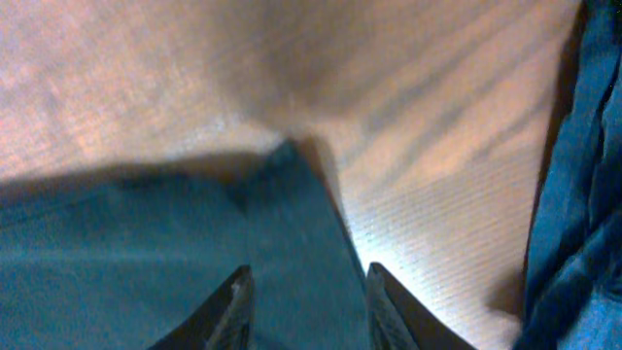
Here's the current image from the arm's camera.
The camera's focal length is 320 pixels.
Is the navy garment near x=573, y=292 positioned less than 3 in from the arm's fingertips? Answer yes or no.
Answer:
No.
